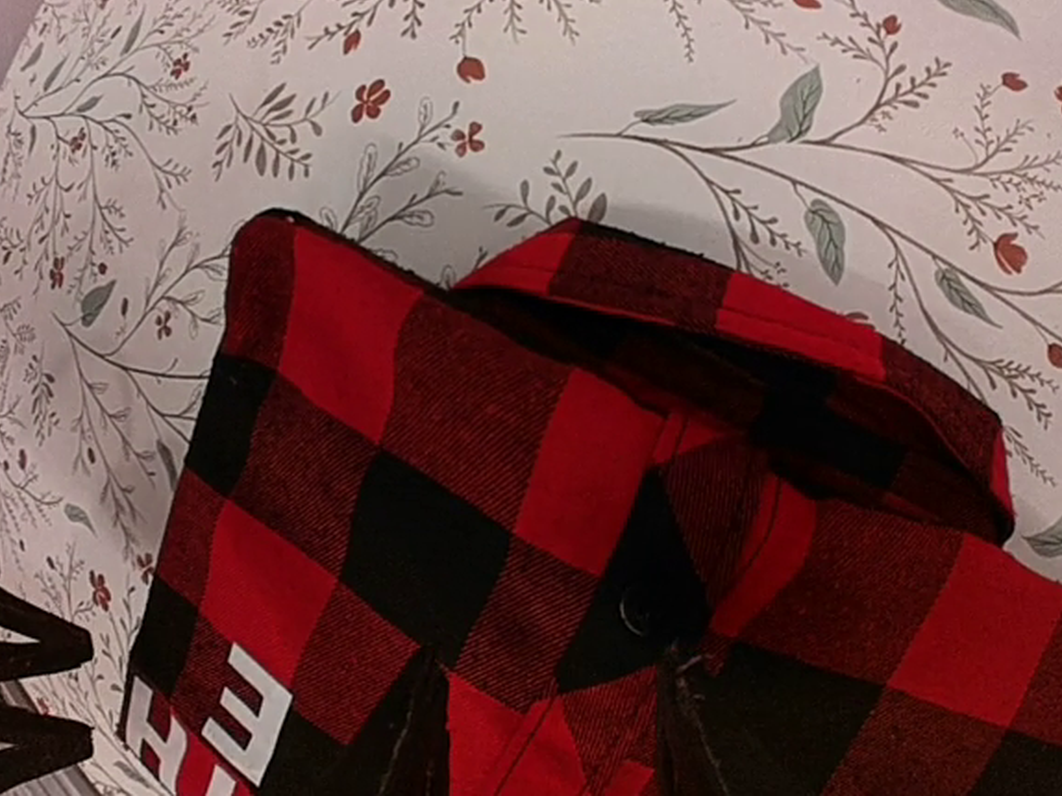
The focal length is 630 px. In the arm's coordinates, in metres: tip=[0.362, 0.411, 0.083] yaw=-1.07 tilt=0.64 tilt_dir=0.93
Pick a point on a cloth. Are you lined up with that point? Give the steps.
Cloth: at (602, 517)
Where the gripper would land if lowered straight down: (592, 622)
Gap right in the image ≈ 0.003 m
Gap up in the image ≈ 0.022 m
Image right, in the arm's axes = (cos(yaw), sin(yaw)) = (cos(-1.07), sin(-1.07)) = (0.480, -0.877)
Image up, in the arm's axes = (-sin(yaw), cos(yaw)) = (0.877, 0.480)
Move = gap right × image right + gap up × image up = 0.003 × (0.480, -0.877) + 0.022 × (0.877, 0.480) = (0.021, 0.008) m
Goal = tip + move = (0.362, 0.411) + (0.021, 0.008) = (0.383, 0.419) m
Distance to move = √(0.021² + 0.008²) = 0.022 m
Lined up (within 0.02 m)? 0.022 ≥ 0.02, so no
